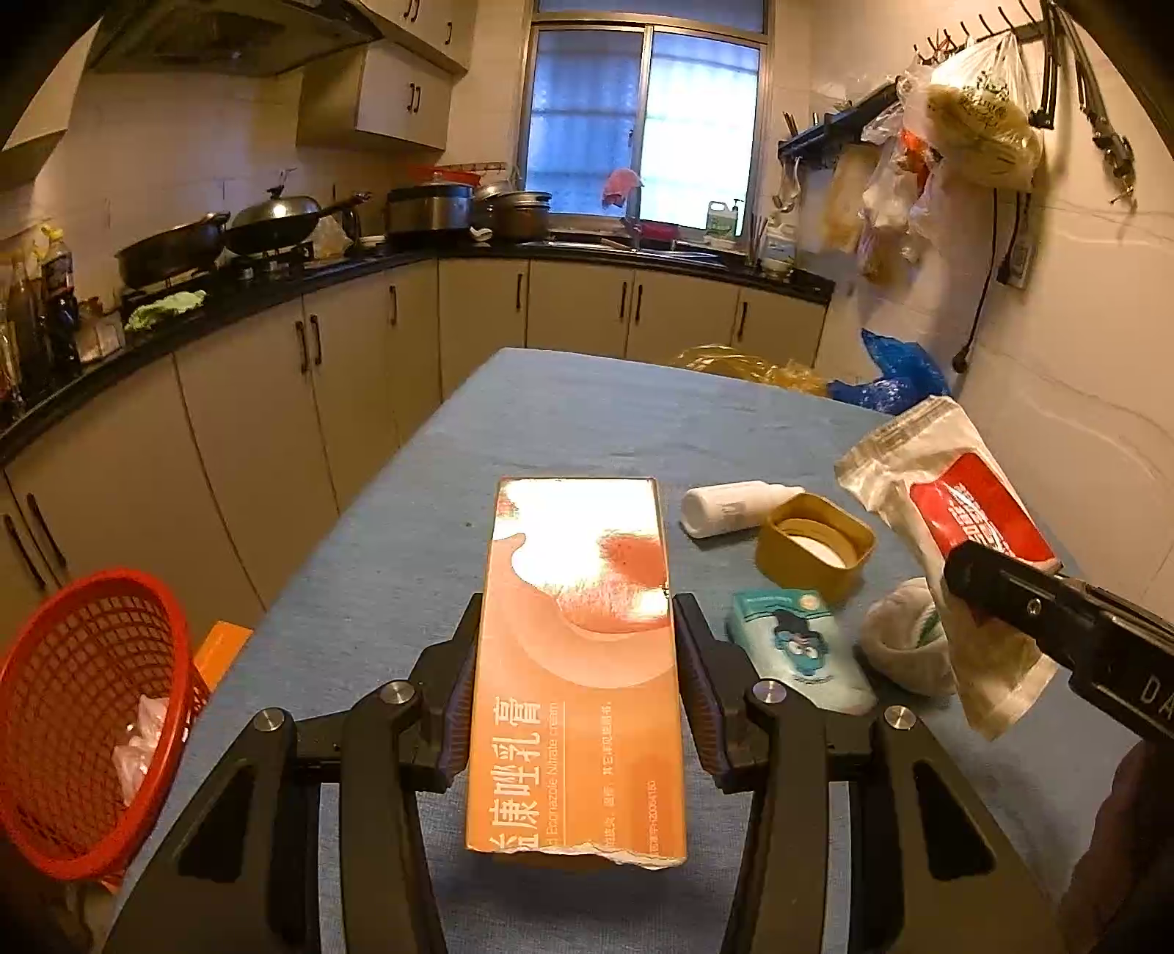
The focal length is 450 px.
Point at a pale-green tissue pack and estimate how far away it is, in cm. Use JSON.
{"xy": [797, 650], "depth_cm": 17.3}
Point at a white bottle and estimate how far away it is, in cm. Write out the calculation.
Location: (738, 507)
Endpoints: (739, 482), (745, 530)
Size in pixels = sqrt((745 - 739)^2 + (530 - 482)^2) = 48 px
Actual size: about 3.0 cm
Distance from the camera = focal length * actual size / size in pixels = 450 * 3.0 / 48 = 28.1 cm
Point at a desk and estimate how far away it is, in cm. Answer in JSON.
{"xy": [514, 412], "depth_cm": 39.3}
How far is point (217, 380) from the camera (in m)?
0.633
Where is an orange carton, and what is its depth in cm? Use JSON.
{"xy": [580, 661], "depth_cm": 9.4}
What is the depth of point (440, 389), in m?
1.733
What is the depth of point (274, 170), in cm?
99.9
